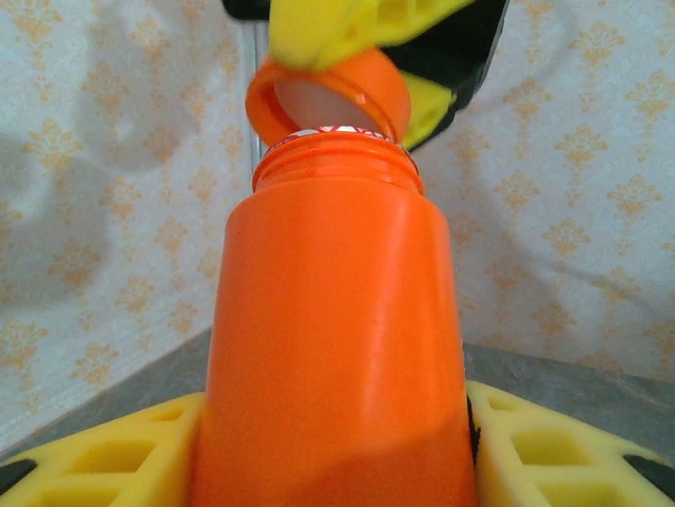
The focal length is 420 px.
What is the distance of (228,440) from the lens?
6.4 centimetres

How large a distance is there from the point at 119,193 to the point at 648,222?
2.187 ft

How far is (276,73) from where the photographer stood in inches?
4.37

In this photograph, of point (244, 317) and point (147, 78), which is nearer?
point (244, 317)

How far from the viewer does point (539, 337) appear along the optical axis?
24.46 inches

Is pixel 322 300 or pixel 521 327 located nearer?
pixel 322 300

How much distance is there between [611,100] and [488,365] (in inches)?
14.66

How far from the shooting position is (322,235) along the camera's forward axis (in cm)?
7.2

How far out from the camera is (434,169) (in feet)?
2.056

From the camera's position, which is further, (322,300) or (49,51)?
(49,51)

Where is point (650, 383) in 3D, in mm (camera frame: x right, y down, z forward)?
(394, 160, 510)

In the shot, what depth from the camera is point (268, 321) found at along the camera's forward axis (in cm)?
6.8

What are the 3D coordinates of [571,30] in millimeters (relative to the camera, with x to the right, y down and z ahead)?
(300, -282, 516)

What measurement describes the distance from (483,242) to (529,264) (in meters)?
0.072

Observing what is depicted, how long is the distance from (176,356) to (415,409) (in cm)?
57.5

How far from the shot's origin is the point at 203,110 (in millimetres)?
602

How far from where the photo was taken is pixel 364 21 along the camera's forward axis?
0.343ft

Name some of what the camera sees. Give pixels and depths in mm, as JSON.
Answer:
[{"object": "round orange cap", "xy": [327, 101], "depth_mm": 115}]
